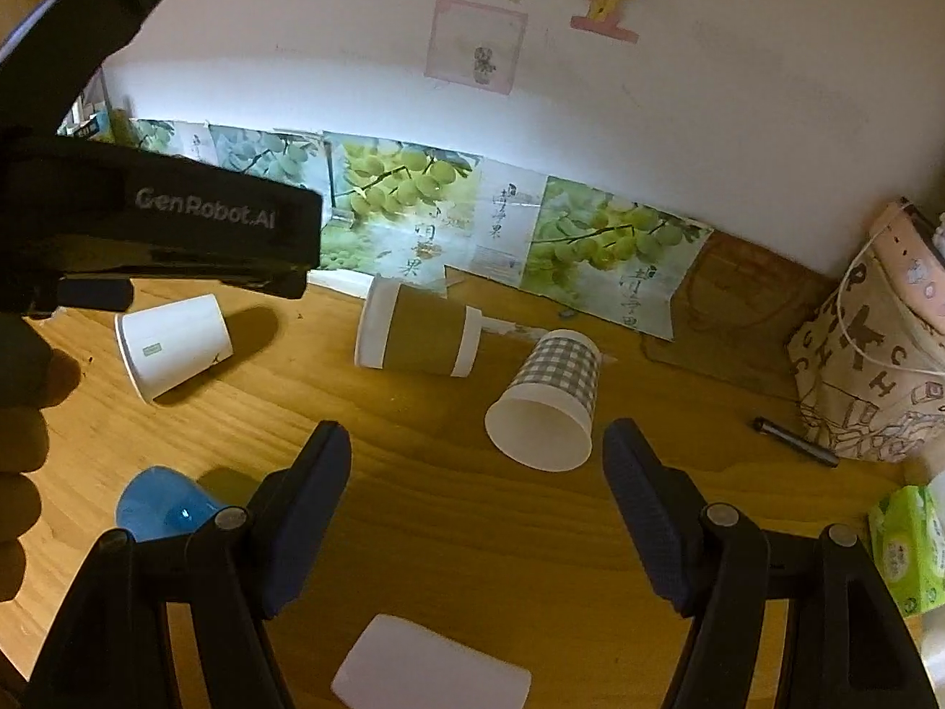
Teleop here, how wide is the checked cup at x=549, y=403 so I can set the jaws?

6.1 cm or so.

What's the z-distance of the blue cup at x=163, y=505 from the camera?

Roughly 18.2 cm.

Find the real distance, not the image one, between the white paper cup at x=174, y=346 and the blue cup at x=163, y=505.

It comes to 11.9 cm.

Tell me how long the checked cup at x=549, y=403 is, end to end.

I make the checked cup at x=549, y=403 about 9.9 cm.

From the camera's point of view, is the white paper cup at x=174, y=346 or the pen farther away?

The pen sits farther back.

